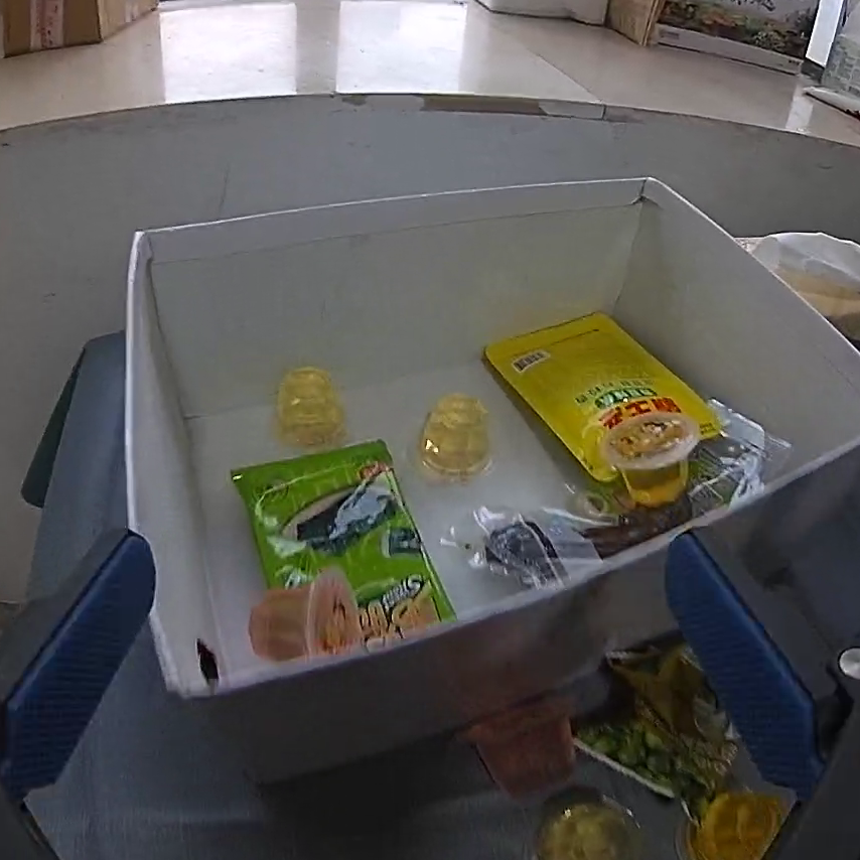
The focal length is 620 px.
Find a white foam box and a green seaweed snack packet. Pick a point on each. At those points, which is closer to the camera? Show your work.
White foam box: pixel (395, 294), depth ≈ 32.3 cm
Green seaweed snack packet: pixel (322, 508), depth ≈ 27.3 cm
Compare the depths: 27.3 < 32.3
Answer: green seaweed snack packet
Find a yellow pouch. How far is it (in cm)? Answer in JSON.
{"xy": [585, 376], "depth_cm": 33.0}
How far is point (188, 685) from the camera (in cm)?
11.7
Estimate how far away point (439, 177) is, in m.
0.437
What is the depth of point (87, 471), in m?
0.298
